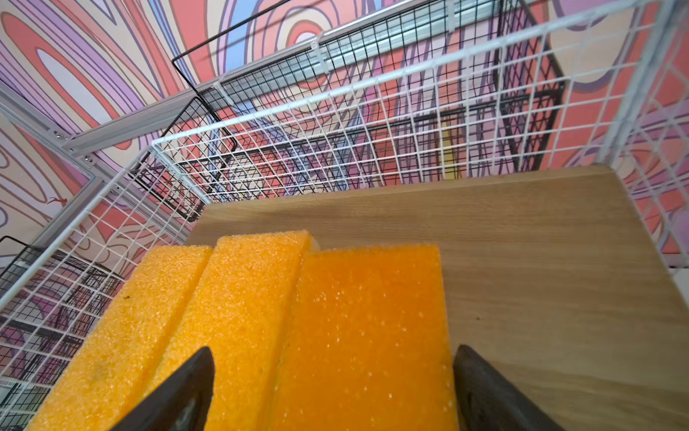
Q: Is the point at <152, 283> located more distant from the camera compared to the point at <367, 49>? Reply YES or NO.
A: NO
Q: Depth order question: does the point at <30, 88> come after the point at <567, 209> going away from the camera? Reply YES or NO.
A: YES
Q: Tell me the distance between the point at <152, 283> and the point at <30, 88>. [cm]
A: 58.6cm
Q: The point at <105, 109> and the point at <261, 288>: which one is nearer to the camera?
A: the point at <261, 288>
Q: Estimate the real-world distance between the point at <75, 203> and the point at <105, 109>. [cm]
A: 22.7cm
Q: Checking: how far is the point at <75, 203> from my camera right now? [cm]
A: 52.5cm
Q: How far off is the point at <567, 209> from the point at <367, 49>? [cm]
A: 23.4cm
